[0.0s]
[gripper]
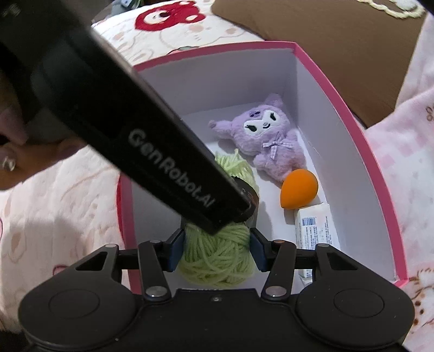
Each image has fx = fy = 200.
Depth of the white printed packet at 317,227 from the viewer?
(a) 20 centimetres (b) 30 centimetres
(a) 20 centimetres
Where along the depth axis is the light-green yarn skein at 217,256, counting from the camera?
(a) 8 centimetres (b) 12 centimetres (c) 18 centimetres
(b) 12 centimetres
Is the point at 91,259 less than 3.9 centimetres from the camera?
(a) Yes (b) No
(b) No
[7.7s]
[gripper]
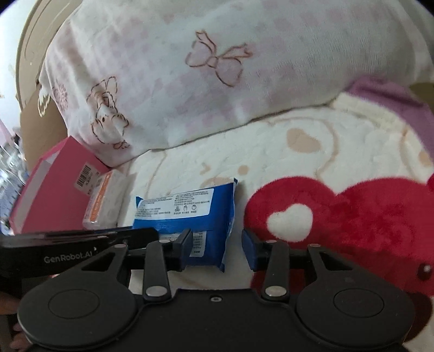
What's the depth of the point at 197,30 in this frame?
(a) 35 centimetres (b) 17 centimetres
(b) 17 centimetres
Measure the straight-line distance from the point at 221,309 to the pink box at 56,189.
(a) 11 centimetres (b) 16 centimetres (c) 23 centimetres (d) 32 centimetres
(d) 32 centimetres
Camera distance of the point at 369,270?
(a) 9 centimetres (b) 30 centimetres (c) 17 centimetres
(a) 9 centimetres
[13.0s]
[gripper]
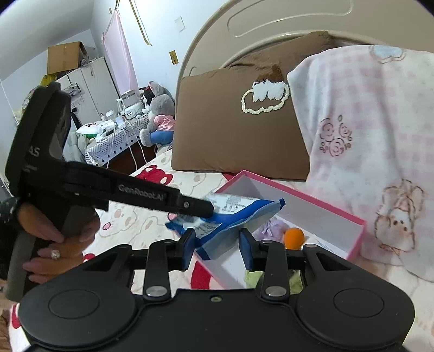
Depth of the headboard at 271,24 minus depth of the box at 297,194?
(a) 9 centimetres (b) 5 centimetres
(b) 5 centimetres
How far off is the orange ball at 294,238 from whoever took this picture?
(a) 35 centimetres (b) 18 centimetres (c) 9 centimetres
(a) 35 centimetres
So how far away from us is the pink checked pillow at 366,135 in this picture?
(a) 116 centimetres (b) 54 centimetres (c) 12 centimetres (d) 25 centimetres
(d) 25 centimetres
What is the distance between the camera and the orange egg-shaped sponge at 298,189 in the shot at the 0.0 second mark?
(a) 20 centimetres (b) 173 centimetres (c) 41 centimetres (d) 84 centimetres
(a) 20 centimetres
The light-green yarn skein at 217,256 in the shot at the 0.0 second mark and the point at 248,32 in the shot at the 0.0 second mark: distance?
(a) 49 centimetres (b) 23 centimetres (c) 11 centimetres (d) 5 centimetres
(a) 49 centimetres
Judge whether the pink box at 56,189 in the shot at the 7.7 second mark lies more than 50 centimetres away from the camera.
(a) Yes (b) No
(b) No
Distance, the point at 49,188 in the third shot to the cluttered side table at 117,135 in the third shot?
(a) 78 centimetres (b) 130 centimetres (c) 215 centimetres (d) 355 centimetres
(b) 130 centimetres
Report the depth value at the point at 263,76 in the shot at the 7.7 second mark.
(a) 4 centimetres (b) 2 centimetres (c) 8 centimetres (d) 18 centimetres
(d) 18 centimetres
